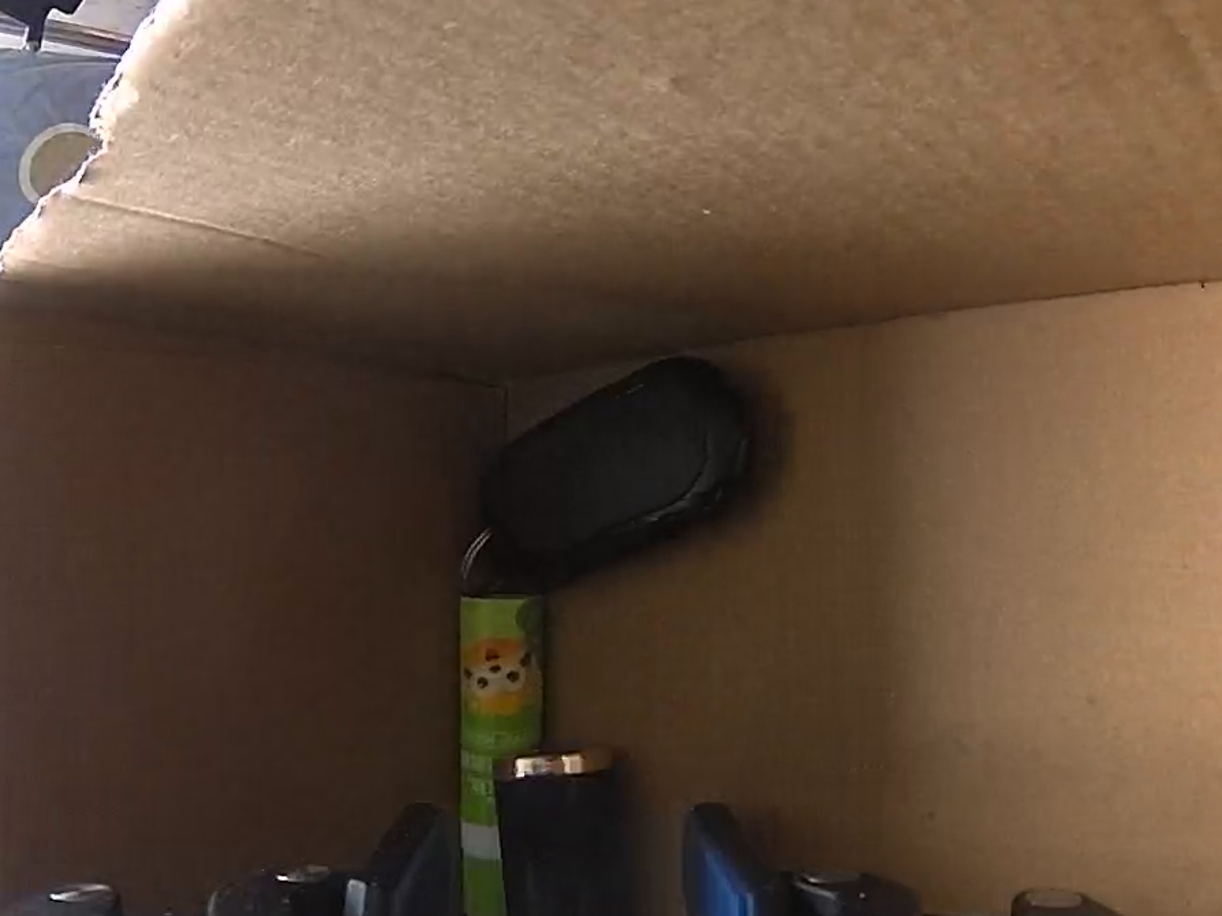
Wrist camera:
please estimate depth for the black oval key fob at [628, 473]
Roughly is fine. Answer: Relative to the camera, the black oval key fob at [628, 473] sits at a depth of 18 centimetres.
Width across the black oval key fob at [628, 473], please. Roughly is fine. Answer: The breadth of the black oval key fob at [628, 473] is about 3 centimetres.
